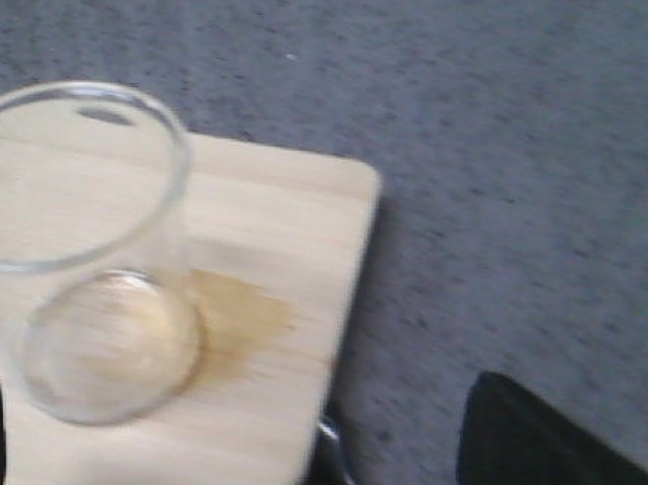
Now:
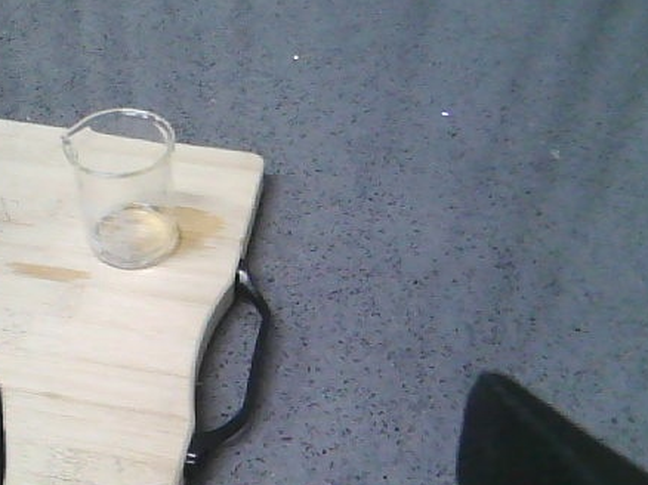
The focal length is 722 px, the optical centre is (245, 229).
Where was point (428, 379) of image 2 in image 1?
out of view
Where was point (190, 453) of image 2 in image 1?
out of view
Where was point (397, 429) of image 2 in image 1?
out of view
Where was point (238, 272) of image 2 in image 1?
[319, 435]
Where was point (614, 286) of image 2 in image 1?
out of view
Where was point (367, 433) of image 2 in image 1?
out of view
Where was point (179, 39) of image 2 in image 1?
out of view
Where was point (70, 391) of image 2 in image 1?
out of view
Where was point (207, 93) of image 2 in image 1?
[280, 44]
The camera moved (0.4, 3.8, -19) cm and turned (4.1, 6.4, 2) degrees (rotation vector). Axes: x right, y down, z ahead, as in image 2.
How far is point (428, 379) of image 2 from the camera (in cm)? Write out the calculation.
In image 1: out of view, so can't triangulate
Estimated depth ≈ 32.5 cm
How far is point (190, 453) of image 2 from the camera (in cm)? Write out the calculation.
In image 1: out of view, so can't triangulate
Estimated depth ≈ 28.0 cm
